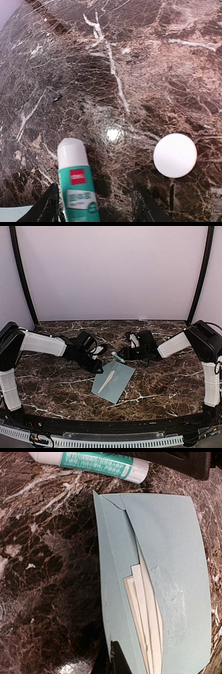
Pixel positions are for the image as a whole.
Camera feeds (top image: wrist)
Q: From the end effector's own viewpoint, up or down to point at the round white cap at [175, 154]?
A: From the wrist cam's viewpoint, getting the tool on the round white cap at [175, 154] means going up.
Q: Robot, how far forward along the approach axis is the uncapped glue stick at [76, 183] from your fingertips? [cm]
A: For the fingertips to be even with the uncapped glue stick at [76, 183], the arm must advance 0.6 cm.
Q: In this picture, how far from the camera is the round white cap at [175, 154]? [cm]
A: Along the camera's viewing axis, the round white cap at [175, 154] is 7.4 cm out.
